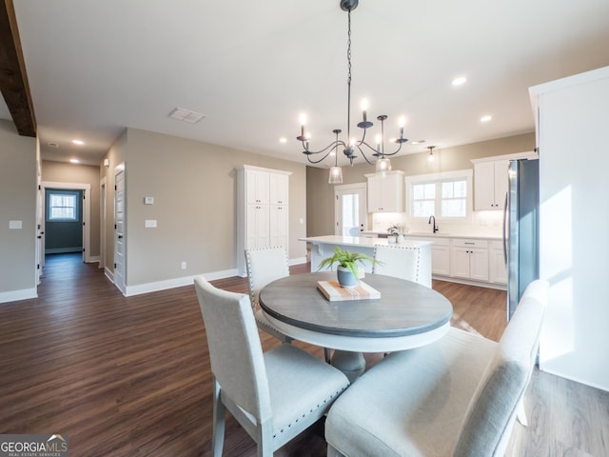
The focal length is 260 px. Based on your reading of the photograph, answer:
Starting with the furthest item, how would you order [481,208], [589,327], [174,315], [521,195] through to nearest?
1. [481,208]
2. [174,315]
3. [521,195]
4. [589,327]

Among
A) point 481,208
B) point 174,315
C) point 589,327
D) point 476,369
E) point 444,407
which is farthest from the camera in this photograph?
point 481,208

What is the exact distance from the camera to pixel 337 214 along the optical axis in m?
7.72

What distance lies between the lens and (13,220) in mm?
3920

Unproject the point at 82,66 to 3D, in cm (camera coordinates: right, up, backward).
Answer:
(-214, 157, -255)

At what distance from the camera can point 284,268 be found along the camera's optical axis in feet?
8.57

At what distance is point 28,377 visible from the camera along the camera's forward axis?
2.06 meters

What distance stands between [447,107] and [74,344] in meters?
5.03

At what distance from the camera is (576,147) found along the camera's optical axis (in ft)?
6.61

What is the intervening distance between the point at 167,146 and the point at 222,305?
445 cm

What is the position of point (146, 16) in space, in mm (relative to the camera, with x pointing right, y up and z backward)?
(-1167, 1560, -1949)

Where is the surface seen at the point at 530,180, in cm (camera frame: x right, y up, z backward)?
(203, 43, -238)

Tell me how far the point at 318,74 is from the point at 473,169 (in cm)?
395

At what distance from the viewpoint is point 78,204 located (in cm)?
882

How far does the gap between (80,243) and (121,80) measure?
8.63 m

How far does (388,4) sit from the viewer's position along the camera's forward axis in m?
1.82

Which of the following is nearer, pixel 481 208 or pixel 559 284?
pixel 559 284

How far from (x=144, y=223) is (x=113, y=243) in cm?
141

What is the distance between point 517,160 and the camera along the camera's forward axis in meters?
2.46

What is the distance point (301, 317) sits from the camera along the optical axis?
125 centimetres

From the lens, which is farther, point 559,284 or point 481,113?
point 481,113

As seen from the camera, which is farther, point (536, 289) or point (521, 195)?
point (521, 195)

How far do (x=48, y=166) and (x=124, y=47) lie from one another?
21.6 ft
